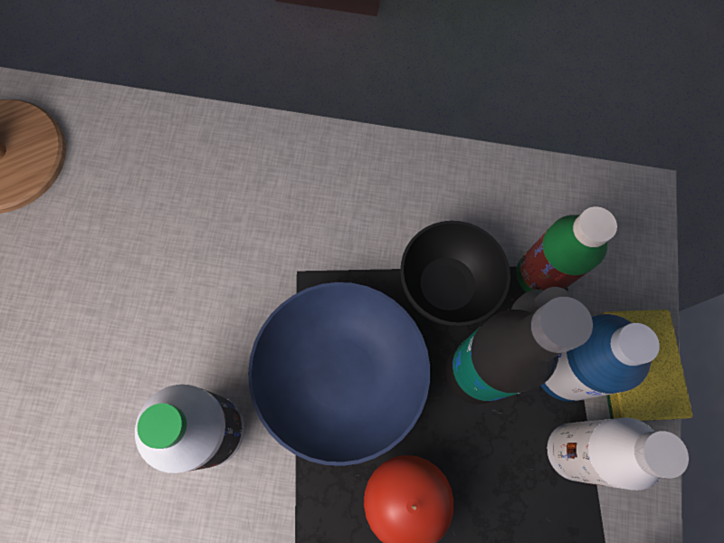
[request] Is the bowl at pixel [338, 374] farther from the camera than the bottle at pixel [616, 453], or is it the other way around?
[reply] the bowl
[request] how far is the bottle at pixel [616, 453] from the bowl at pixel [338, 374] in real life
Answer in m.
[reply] 0.246 m
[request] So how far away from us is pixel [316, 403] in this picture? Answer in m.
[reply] 0.517 m
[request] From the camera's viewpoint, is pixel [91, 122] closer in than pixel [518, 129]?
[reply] yes
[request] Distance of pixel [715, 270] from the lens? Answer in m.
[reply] 1.306 m
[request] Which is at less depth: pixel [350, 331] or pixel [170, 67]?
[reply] pixel [350, 331]
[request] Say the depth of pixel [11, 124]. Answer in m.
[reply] 0.587 m
